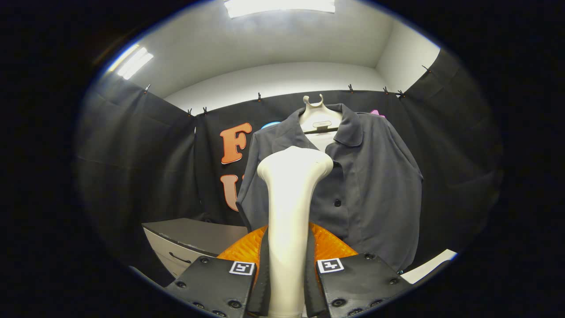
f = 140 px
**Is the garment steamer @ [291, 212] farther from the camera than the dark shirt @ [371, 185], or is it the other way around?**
dark shirt

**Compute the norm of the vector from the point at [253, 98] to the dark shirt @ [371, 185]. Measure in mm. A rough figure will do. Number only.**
1228

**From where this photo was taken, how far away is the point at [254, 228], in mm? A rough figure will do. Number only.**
275

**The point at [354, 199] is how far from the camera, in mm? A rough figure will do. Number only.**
274

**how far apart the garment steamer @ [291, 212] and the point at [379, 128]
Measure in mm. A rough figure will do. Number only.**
352

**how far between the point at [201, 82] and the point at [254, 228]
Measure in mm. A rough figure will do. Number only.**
2827

